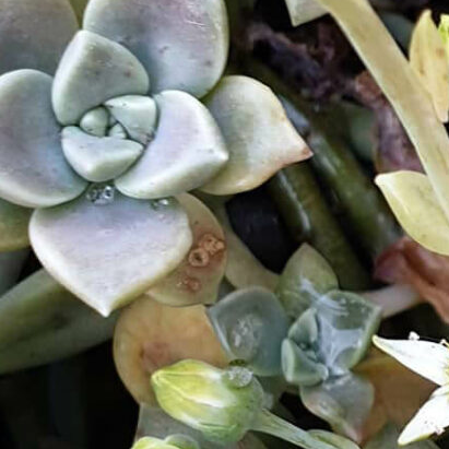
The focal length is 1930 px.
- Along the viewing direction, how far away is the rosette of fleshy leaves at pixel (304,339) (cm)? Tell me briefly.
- Maybe 20.9 centimetres.
